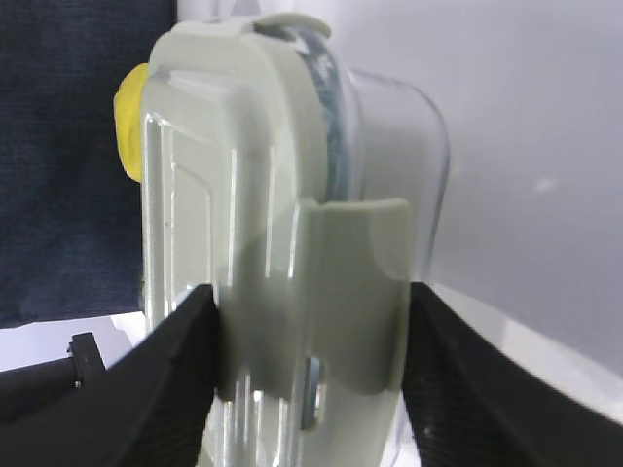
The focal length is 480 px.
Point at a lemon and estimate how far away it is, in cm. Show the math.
Location: (130, 123)
Edge pixels: (125, 173), (131, 70)
Size in the image = sqrt((131 - 125)^2 + (173 - 70)^2) = 103 px
Physical size ≈ 5.6 cm
Depth = focal length * physical size / size in the image = 480 * 5.6 / 103 = 26.1 cm
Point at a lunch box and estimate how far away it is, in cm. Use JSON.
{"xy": [273, 195], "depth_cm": 9.4}
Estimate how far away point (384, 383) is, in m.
0.108
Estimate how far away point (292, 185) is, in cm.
8.9
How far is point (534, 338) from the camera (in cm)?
11.6
